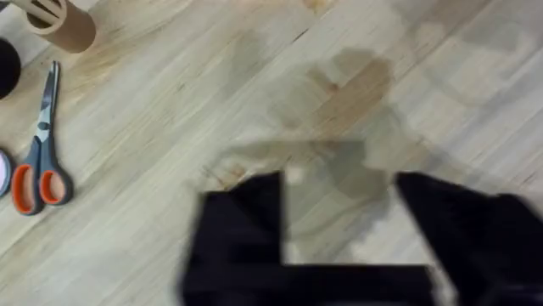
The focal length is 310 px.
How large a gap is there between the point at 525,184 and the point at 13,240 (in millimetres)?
677

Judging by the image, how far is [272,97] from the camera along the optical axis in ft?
1.360

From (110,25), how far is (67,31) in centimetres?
6.0

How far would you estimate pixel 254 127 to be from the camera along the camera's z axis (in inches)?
16.25

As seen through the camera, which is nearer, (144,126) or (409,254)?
(409,254)

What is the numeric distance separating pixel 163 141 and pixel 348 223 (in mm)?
268

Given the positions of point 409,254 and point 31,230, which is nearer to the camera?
point 409,254

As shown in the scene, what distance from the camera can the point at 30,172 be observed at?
1.364 ft

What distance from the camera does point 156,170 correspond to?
41.6cm

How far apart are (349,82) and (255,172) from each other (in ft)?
0.570

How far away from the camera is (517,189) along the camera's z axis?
39.0cm

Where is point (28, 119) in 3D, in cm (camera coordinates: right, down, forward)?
(-33.5, -5.1, 43.0)

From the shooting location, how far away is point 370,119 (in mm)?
406

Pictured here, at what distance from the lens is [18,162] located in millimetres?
427

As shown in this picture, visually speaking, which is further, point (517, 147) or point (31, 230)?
point (31, 230)

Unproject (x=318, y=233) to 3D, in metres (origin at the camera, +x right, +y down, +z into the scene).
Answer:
(0.064, 0.100, 0.399)

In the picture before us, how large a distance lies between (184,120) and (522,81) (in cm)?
44.5

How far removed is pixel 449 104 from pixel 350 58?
141 millimetres

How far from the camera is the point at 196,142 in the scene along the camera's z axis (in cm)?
41.5

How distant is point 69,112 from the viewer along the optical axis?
428 mm

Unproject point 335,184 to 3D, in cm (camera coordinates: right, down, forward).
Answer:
(8.7, 3.7, 40.2)
